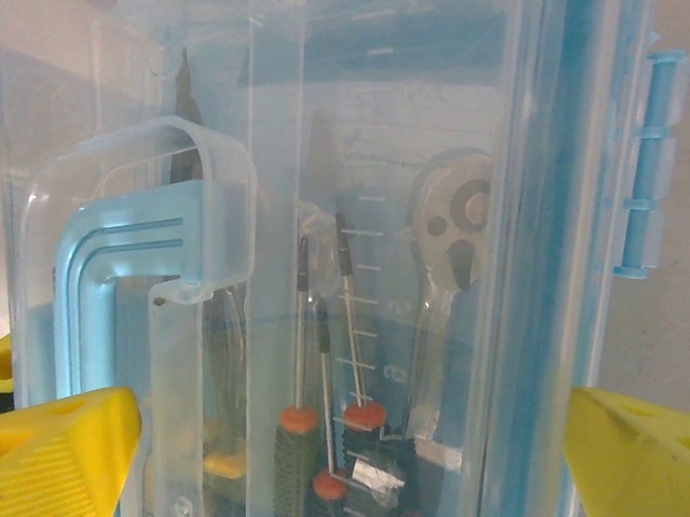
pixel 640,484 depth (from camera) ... 7 centimeters
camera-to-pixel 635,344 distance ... 15 centimeters
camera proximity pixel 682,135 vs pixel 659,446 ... pixel 659,446
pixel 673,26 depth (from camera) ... 14 centimeters
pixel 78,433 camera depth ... 7 centimeters
